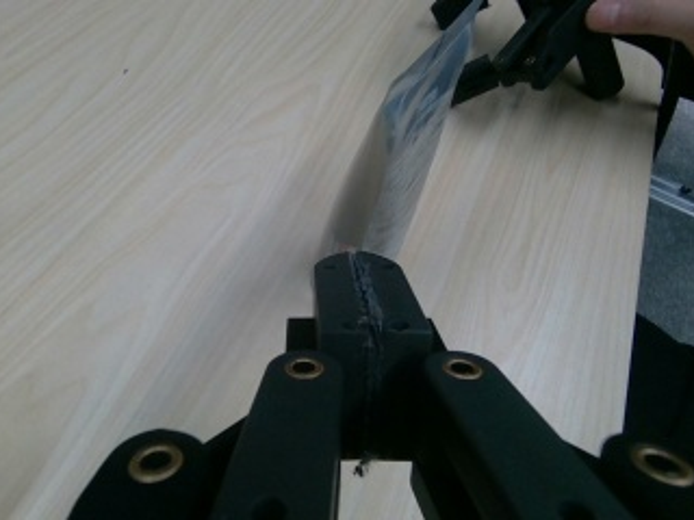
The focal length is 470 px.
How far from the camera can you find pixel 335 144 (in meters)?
0.31

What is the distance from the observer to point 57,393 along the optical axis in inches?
7.71

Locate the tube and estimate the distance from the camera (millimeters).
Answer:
(410, 150), 169 millimeters

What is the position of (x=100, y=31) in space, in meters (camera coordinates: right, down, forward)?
(-0.177, -0.165, 0.325)

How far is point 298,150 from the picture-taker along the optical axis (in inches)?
11.74

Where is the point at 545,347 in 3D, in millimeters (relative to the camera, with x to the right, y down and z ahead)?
(105, 47, 257)

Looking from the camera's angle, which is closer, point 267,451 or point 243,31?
point 267,451

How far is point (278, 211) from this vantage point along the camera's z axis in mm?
270

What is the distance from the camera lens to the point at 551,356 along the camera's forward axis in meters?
0.26

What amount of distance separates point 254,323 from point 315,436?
0.18 meters

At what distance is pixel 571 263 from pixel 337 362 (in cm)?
25.6

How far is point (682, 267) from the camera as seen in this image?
1.20 meters

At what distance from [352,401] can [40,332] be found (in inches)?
7.52

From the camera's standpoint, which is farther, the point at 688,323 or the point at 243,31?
the point at 688,323

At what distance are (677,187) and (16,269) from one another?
154.0 centimetres

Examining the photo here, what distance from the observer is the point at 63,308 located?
0.22 metres

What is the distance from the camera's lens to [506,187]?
1.034ft

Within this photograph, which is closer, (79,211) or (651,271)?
(79,211)
